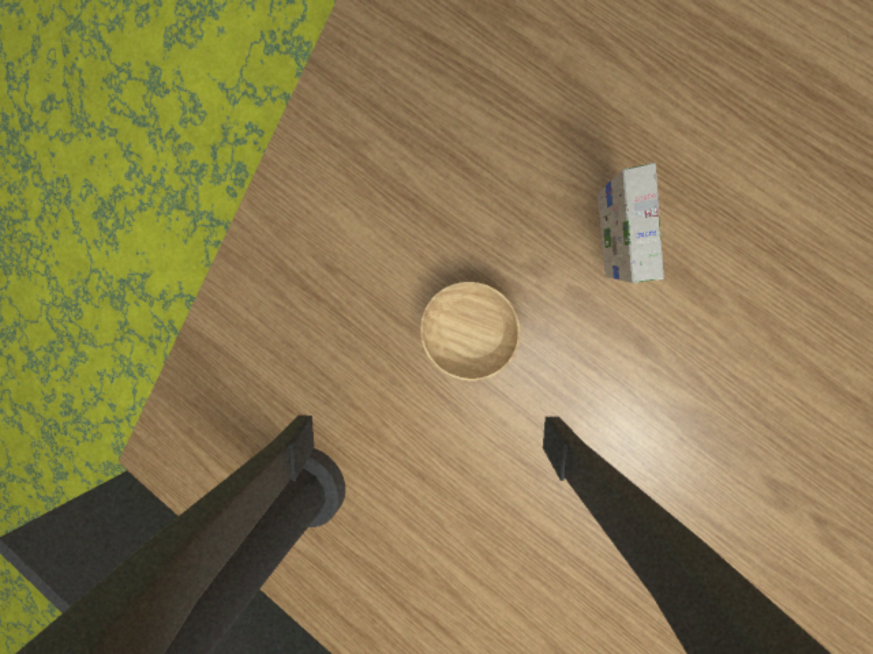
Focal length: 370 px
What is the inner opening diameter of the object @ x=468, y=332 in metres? 0.083
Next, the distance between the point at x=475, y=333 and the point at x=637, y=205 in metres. 0.167
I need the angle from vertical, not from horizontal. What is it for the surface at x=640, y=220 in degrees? 90
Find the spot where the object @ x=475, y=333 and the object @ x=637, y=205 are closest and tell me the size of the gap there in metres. 0.077
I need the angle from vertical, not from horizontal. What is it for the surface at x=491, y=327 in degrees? 90
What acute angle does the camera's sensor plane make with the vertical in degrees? 73
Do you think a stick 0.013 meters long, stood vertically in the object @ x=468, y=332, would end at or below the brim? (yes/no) yes
